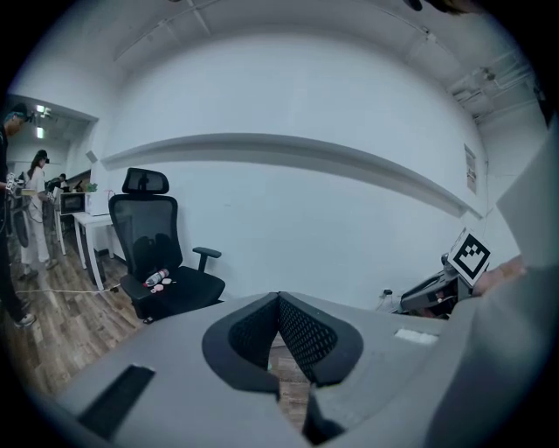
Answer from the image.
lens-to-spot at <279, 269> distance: 40.6 inches
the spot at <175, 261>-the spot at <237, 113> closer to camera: the spot at <237, 113>
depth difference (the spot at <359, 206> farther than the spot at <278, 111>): 7.9 inches
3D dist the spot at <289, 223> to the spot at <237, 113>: 34.4 inches
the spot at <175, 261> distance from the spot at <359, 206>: 58.9 inches
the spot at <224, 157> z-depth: 36.3 inches
